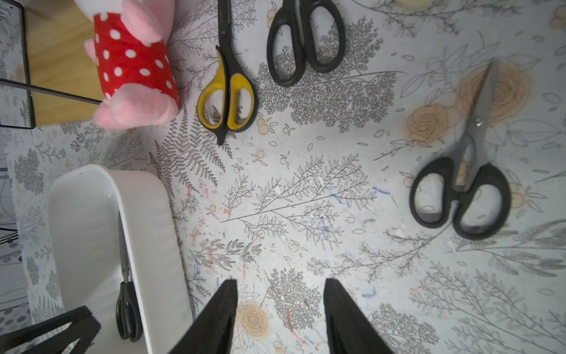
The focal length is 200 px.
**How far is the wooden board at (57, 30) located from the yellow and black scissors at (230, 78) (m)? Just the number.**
0.349

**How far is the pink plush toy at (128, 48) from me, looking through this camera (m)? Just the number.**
0.187

